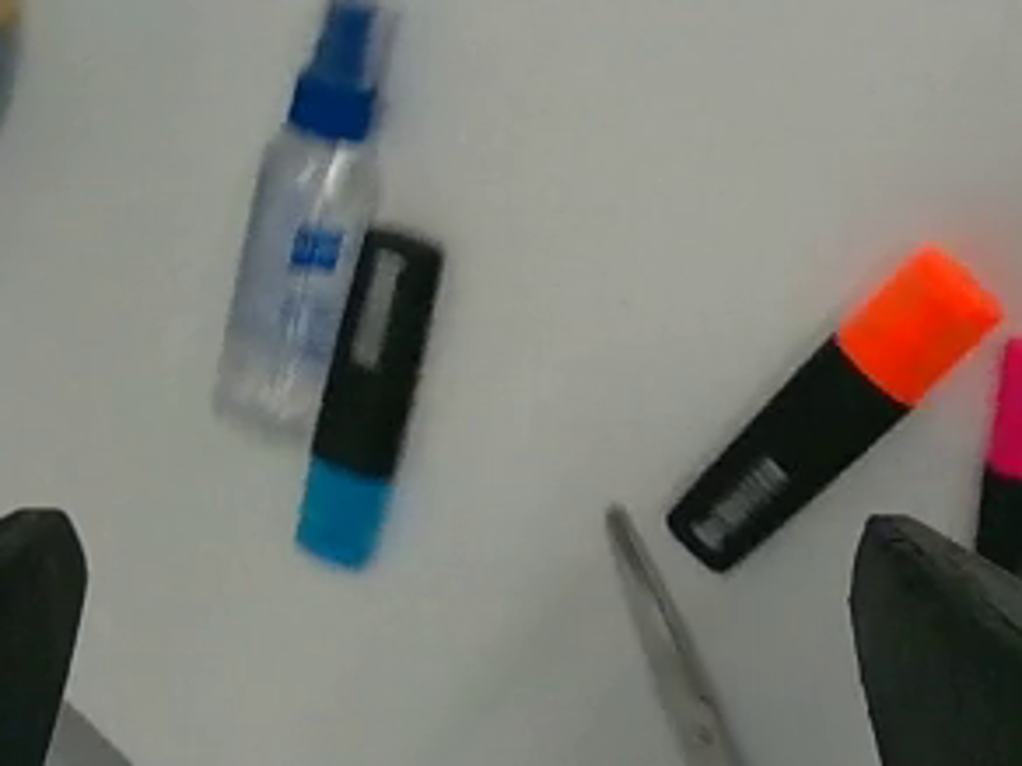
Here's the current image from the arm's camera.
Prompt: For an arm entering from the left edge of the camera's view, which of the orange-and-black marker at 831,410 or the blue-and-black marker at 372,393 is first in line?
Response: The blue-and-black marker

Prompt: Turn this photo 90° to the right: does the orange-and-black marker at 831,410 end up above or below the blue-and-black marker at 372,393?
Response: Below

